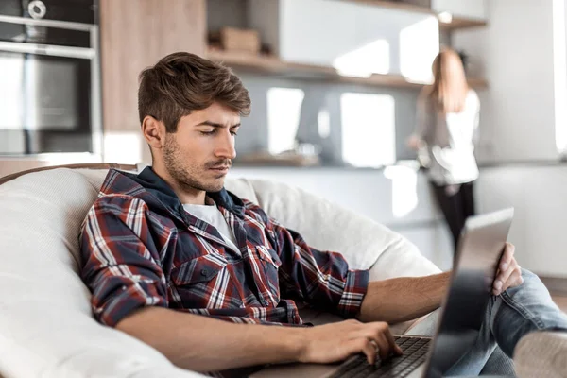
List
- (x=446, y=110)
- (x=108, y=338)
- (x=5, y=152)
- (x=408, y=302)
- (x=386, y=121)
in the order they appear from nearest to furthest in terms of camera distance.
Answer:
(x=108, y=338) → (x=408, y=302) → (x=5, y=152) → (x=446, y=110) → (x=386, y=121)

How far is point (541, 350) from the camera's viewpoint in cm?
139

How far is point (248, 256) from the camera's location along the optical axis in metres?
1.75

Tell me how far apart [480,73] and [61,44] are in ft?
11.8

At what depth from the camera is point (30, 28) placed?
145 inches

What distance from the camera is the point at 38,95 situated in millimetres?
3734

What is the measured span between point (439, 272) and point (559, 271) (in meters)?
3.34

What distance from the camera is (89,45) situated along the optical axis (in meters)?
3.84

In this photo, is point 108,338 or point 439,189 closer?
point 108,338

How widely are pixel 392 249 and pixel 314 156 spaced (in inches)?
106

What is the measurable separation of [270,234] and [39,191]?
1.96 ft

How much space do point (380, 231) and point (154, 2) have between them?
2356 mm

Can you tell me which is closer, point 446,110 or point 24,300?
point 24,300

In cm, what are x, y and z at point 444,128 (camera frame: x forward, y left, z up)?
(491, -108, 40)

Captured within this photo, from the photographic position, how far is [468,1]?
570 cm

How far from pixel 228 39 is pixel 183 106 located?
284 cm

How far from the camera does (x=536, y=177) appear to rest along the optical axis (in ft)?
17.2

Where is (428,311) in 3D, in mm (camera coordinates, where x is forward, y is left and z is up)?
(1845, -367, -309)

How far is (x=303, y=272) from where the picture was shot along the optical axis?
1938 millimetres

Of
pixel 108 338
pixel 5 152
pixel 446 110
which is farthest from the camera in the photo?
pixel 446 110

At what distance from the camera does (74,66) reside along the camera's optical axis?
381 centimetres

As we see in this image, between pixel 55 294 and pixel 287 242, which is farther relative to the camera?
pixel 287 242

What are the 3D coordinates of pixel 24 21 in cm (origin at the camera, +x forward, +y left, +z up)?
(364, 130, 84)
